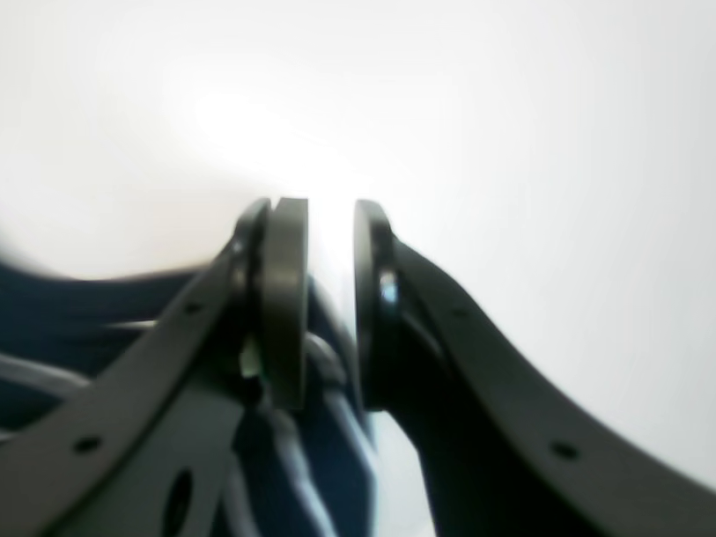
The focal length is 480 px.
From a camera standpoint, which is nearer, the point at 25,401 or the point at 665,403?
the point at 25,401

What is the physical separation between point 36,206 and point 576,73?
0.229 metres

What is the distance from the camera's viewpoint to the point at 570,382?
0.734ft

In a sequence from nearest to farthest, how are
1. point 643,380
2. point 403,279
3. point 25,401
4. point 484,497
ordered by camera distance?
point 484,497, point 403,279, point 25,401, point 643,380

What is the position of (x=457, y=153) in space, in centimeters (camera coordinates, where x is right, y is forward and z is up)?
(4.2, 20.9, 4.9)

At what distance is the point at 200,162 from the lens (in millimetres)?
182

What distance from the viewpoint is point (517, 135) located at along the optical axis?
0.706 ft

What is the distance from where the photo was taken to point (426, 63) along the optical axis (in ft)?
0.668

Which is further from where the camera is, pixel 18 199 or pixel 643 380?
pixel 643 380

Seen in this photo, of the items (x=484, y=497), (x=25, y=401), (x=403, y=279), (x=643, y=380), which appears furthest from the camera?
(x=643, y=380)

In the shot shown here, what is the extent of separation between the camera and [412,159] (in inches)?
8.02

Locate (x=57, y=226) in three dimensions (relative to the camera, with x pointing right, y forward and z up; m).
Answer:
(-0.111, 0.170, 0.015)

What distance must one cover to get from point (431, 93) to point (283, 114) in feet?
0.207

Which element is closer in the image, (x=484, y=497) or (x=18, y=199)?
(x=484, y=497)

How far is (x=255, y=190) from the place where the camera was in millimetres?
187

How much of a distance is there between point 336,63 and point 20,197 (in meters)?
0.130

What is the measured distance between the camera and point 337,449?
0.183 metres

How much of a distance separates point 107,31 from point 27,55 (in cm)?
2.9

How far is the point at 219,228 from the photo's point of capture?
0.184 m

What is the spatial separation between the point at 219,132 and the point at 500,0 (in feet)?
0.432

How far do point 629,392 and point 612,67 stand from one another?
5.83 inches

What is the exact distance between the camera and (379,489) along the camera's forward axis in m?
0.198

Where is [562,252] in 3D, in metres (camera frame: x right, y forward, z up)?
(0.090, 0.222, 0.007)
